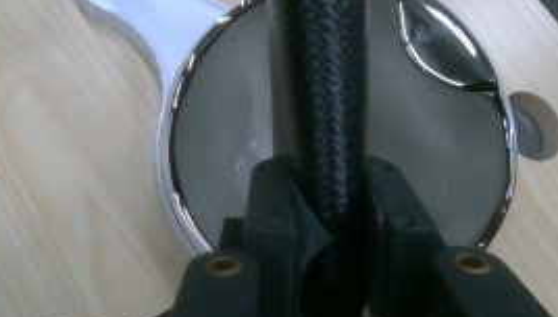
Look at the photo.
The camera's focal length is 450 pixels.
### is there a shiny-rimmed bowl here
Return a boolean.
True

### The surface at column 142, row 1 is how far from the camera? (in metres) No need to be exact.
~0.25 m.

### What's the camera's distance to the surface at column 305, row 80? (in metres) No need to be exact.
~0.09 m.

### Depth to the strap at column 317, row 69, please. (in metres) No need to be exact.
~0.09 m.

